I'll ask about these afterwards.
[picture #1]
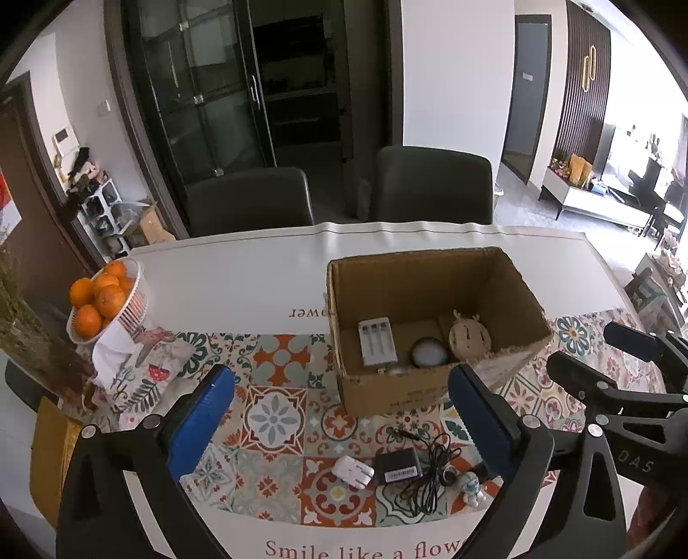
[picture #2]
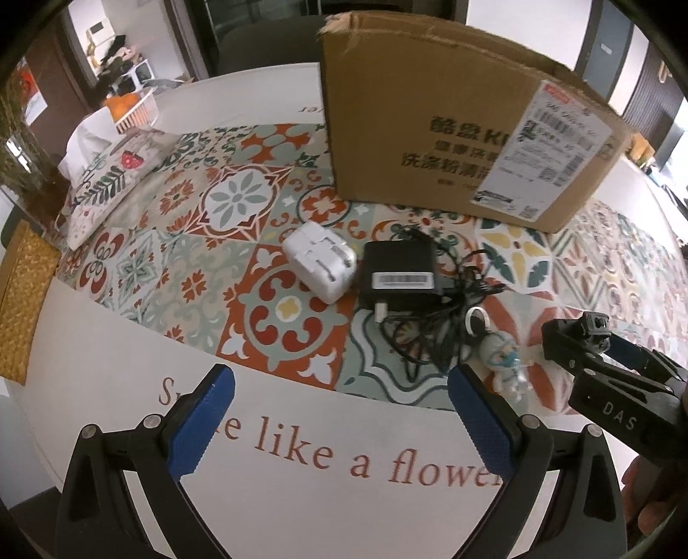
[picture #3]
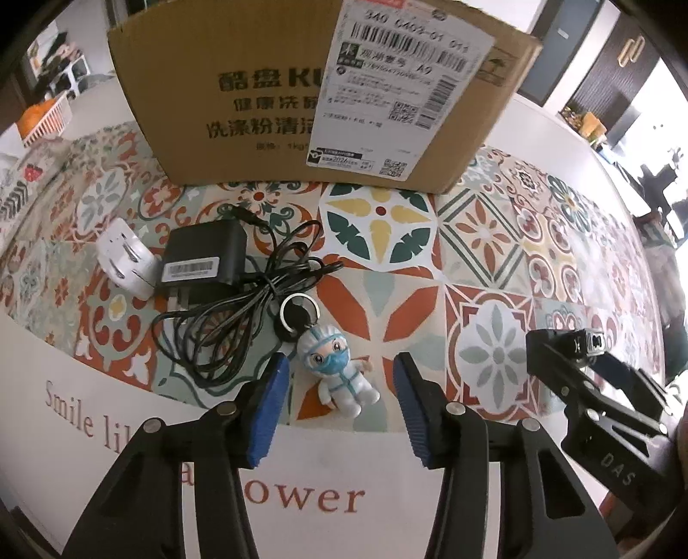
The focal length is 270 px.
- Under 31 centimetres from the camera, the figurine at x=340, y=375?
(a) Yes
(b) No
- a
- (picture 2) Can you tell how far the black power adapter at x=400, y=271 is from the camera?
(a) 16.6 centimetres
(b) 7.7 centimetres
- a
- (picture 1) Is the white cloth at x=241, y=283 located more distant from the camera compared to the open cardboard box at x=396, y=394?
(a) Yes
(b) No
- a
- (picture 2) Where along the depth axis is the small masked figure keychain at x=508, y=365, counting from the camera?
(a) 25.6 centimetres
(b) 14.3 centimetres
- b
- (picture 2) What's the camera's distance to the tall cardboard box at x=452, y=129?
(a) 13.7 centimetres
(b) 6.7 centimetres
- a
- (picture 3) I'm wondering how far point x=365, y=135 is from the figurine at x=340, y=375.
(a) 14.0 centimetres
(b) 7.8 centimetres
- a
